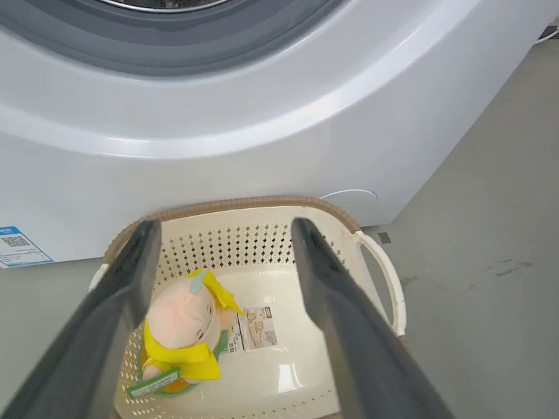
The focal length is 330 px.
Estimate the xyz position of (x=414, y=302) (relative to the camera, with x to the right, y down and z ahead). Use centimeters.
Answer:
(19.9, 14.1, 52.0)

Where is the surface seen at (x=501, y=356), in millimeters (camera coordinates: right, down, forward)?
(307, 205, 490)

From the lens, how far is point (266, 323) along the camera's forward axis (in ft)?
1.53

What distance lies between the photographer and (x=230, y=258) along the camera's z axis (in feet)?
1.57

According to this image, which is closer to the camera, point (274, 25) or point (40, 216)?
point (274, 25)

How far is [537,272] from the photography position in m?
0.57

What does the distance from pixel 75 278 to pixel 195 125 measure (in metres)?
0.33

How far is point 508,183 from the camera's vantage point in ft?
2.22

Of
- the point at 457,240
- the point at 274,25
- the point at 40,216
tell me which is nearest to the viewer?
the point at 274,25

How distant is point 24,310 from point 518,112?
104.7 cm

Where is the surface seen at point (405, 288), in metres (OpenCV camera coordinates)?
(0.190, 0.121, 0.532)

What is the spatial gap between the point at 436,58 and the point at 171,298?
320mm

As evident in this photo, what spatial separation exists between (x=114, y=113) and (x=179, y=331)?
0.22m

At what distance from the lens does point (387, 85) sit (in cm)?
30.1

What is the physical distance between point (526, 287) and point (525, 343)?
0.10 m

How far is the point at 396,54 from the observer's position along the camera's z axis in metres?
0.29

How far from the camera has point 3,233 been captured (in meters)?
0.36

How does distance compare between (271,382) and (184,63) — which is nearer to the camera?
(184,63)

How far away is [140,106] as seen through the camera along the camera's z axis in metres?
0.28

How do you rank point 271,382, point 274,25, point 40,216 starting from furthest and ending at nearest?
point 271,382
point 40,216
point 274,25

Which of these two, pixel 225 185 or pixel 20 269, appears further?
pixel 20 269

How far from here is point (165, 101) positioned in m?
0.28

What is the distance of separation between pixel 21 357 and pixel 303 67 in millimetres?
510
